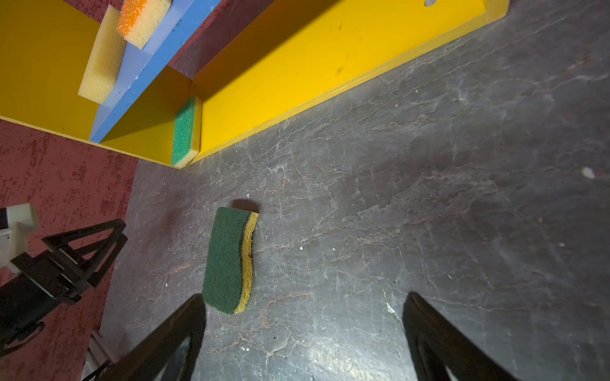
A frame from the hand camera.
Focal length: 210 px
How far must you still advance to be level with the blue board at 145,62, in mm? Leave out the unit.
169
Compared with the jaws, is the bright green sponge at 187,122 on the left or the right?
left
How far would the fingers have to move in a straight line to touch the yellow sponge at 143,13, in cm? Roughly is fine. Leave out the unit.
26
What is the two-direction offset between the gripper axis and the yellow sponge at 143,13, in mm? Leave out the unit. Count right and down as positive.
(-142, -131)
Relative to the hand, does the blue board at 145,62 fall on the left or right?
left
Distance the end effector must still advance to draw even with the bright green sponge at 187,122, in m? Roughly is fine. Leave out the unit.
0.34
